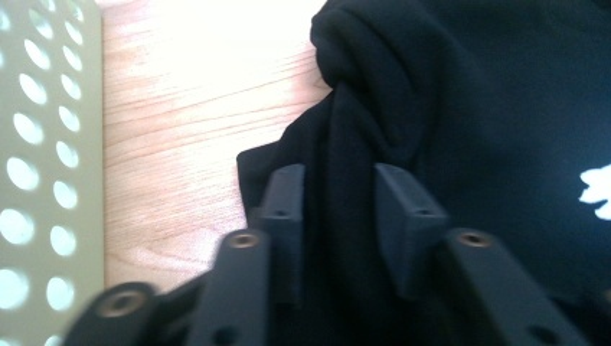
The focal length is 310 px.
- The surface at (x=382, y=88) and the black sleeve cloth @ (x=352, y=130): distance? (in cm)
- 1.7cm
- the depth at the black sleeve cloth @ (x=352, y=130)? (in cm)
- 10.2cm
- distance from camera to the surface at (x=32, y=67)? (in cm)
- 9.8cm
- What's the range from the camera to the surface at (x=477, y=15)? (in cm)
- 12.3cm
- State how much farther from the camera the surface at (x=317, y=91) is than the surface at (x=81, y=153). (in cm)
- 2.7cm
- If you stretched a string from the surface at (x=448, y=118) straight to the surface at (x=81, y=153), how long would it be? (in cm)
- 12.8cm
- How distant is the surface at (x=32, y=67) from the surface at (x=477, y=15)? (in cm)
- 15.9cm
- camera to the surface at (x=382, y=88) distance pls
(in cm)
- 10.3cm
